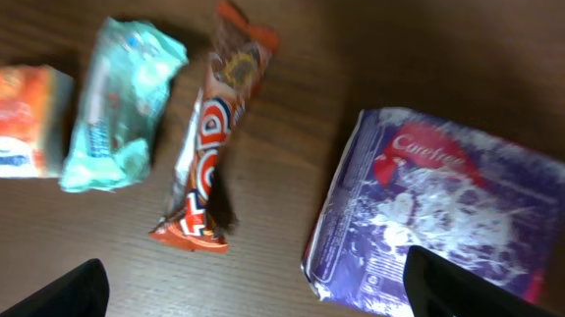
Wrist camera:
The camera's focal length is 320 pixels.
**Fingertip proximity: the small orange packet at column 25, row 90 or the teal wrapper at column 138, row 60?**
The teal wrapper

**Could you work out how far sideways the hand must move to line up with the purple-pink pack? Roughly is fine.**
Right by 0.11 m

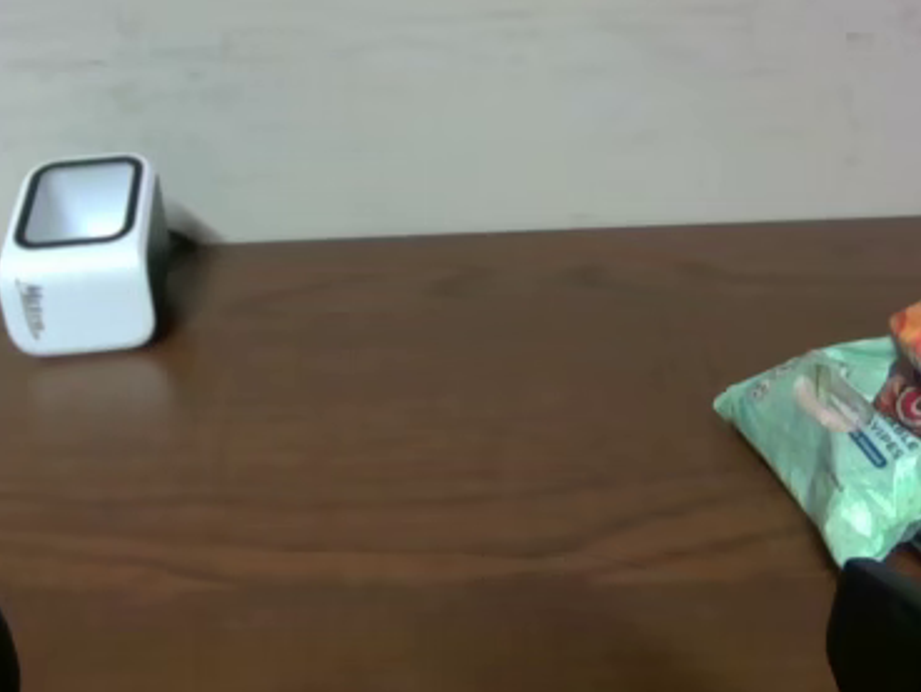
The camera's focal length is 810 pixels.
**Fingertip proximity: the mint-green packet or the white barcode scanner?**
The mint-green packet

